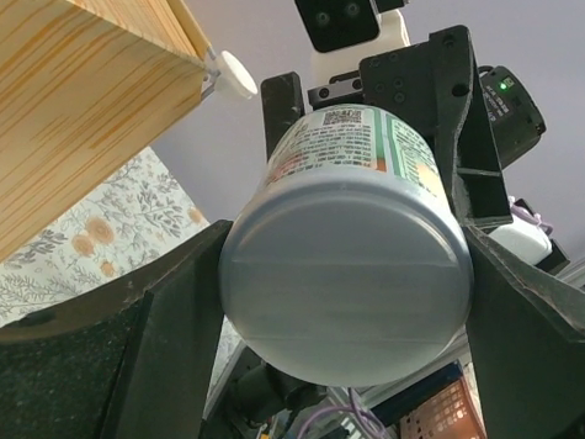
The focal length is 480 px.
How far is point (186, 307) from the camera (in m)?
0.108
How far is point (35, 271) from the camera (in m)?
0.476
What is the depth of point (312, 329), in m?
0.122
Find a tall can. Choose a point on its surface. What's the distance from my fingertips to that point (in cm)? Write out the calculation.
Where the fingertips would meet: at (340, 231), depth: about 14.9 cm
Tall can: at (345, 270), depth: about 11.5 cm
Forward = object depth - fingertip depth = 11.5 - 14.9 = -3.4 cm
Right of the fingertips: about 0.2 cm
Down from the fingertips: about 0.5 cm
Total distance = sqrt(forward^2 + right^2 + down^2) = sqrt((-3.4)^2 + 0.2^2 + 0.5^2) = 3.4 cm
